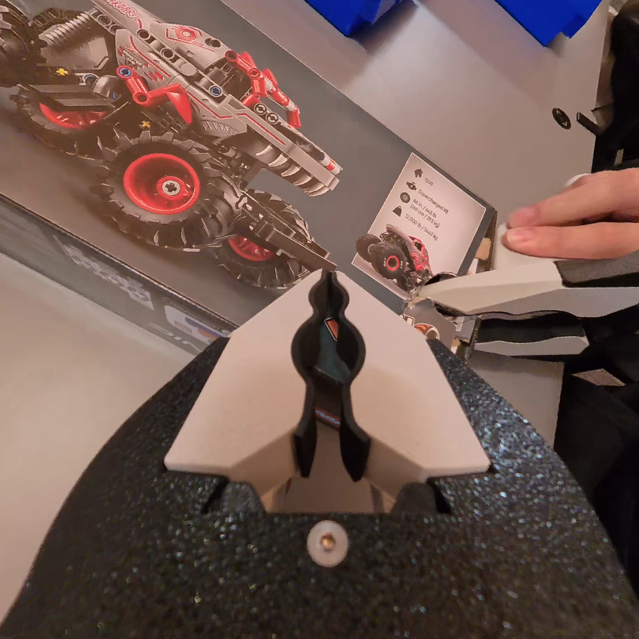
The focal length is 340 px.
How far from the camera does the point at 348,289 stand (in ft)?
0.391

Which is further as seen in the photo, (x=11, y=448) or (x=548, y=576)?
(x=11, y=448)

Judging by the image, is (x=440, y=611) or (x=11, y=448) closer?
(x=440, y=611)

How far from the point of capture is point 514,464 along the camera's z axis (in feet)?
0.211

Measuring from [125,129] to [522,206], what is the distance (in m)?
0.372

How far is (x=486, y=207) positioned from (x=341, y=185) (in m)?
0.094

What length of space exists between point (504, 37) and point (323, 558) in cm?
64.1

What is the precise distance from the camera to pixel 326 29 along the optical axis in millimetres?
323

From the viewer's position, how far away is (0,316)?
17.7 centimetres

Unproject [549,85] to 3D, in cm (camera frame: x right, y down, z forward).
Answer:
(32.7, -33.2, 45.7)

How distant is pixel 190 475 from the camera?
0.065 m

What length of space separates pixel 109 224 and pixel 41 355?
0.335 feet

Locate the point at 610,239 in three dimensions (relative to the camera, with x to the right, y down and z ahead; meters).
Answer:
(0.137, -0.038, 0.152)

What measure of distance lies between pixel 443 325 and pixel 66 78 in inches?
7.31

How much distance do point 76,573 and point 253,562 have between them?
27mm

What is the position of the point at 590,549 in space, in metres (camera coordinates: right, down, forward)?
(0.043, 0.036, 0.053)

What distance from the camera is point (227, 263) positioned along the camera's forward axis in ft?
0.440

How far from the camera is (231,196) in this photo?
0.469 ft

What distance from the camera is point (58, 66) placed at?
12.9cm

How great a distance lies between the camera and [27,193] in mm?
115
